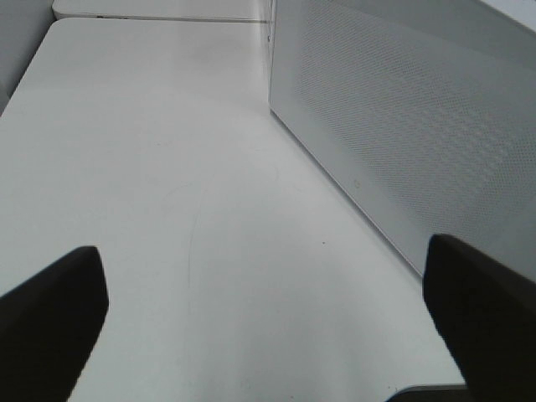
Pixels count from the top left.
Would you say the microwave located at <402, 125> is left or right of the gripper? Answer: Pretty sure it's right.
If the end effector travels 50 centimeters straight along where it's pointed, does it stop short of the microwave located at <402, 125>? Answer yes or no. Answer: No.
